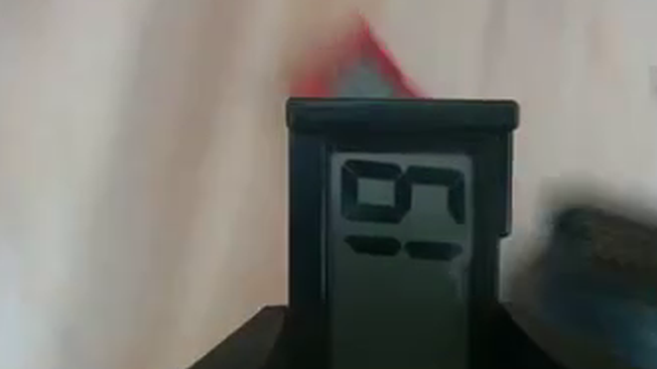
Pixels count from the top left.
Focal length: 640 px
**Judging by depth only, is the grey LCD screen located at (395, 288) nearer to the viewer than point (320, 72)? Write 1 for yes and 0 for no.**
1

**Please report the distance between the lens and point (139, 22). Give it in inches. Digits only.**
9.0

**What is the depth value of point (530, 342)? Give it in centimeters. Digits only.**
8.6

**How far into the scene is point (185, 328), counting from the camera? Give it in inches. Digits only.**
8.2

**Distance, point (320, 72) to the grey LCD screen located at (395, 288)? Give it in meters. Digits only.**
0.149

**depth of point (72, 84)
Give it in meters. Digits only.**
0.218

